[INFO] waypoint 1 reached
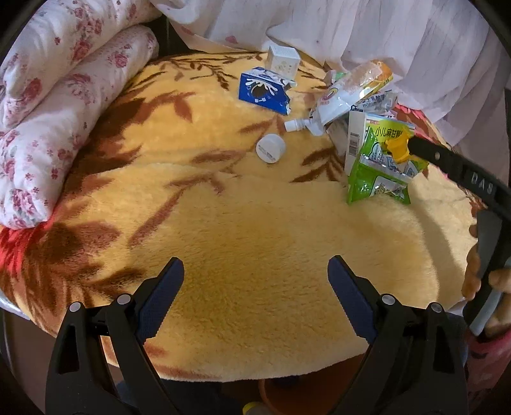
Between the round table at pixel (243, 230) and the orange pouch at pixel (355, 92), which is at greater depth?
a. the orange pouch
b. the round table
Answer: a. the orange pouch
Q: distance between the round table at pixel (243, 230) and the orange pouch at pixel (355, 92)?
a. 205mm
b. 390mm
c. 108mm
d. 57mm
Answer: a. 205mm
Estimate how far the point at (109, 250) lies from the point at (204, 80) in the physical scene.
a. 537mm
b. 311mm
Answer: b. 311mm
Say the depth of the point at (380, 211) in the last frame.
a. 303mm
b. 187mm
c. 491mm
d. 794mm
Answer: b. 187mm
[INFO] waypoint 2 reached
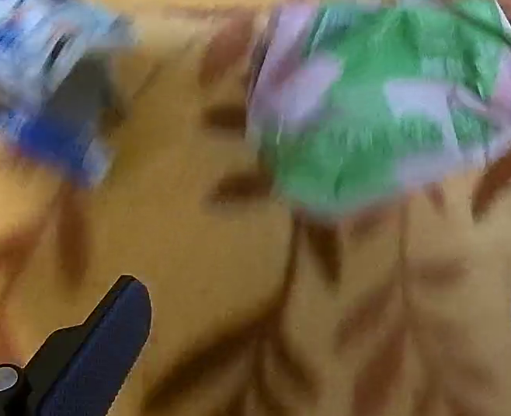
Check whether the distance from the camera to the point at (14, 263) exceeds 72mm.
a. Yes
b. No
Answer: a. Yes
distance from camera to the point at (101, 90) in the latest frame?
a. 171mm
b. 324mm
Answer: a. 171mm
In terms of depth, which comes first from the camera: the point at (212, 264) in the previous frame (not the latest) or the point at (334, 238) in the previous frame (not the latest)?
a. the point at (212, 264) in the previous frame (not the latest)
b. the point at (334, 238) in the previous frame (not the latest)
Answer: a. the point at (212, 264) in the previous frame (not the latest)
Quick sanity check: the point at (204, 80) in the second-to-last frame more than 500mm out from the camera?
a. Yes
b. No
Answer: b. No
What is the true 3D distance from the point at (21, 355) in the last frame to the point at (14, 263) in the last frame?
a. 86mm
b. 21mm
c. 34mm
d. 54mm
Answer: c. 34mm
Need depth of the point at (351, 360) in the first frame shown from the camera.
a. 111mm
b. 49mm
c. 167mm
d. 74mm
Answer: a. 111mm
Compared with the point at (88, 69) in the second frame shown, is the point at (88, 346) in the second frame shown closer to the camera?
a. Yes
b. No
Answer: a. Yes
